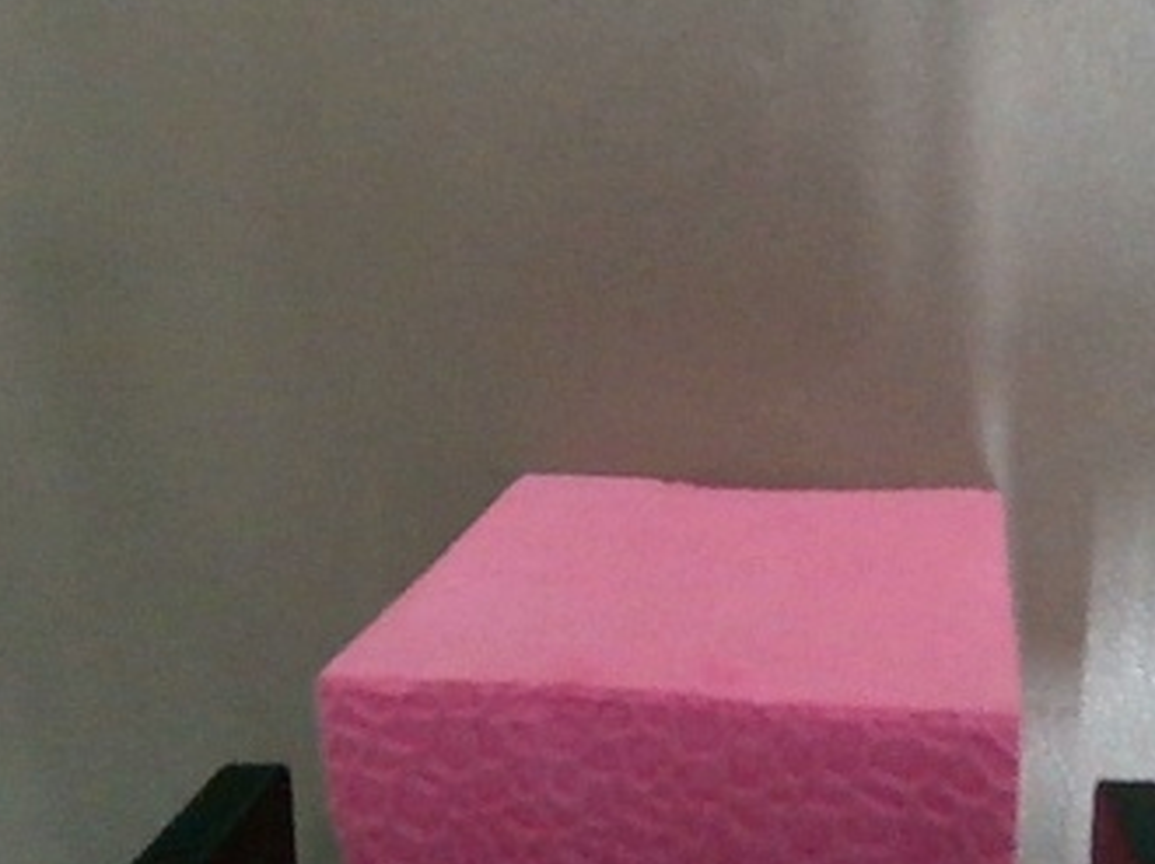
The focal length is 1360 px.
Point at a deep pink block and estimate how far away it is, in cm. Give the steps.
Pixel: (673, 750)
Opposite edges: (337, 818), (1013, 818)
Apparent span = 1013 - 337 = 676 px
Real span: about 5.9 cm
Distance from the camera = focal length * real span / apparent span = 1360 * 5.9 / 676 = 11.9 cm
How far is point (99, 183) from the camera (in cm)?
17.2
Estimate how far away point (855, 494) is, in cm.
16.6
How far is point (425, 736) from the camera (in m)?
0.116
